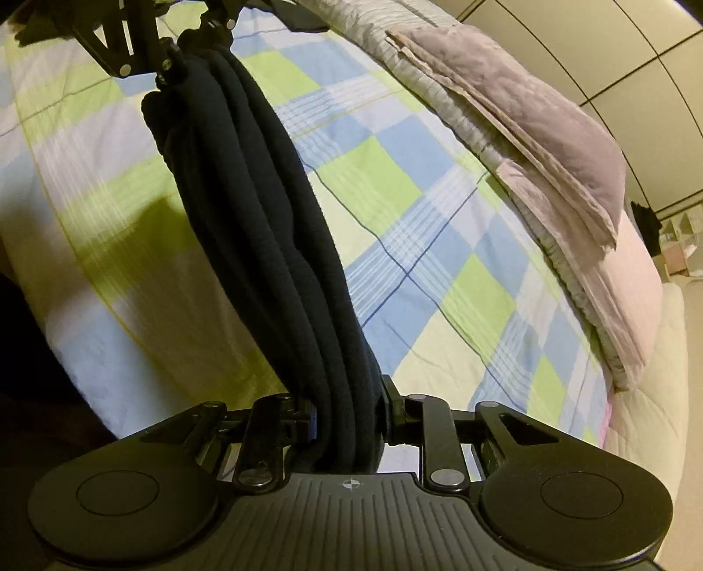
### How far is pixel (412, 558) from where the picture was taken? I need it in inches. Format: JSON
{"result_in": 1.4}

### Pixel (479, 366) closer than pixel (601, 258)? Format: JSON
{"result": true}

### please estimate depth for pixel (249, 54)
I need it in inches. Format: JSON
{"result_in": 16.7}

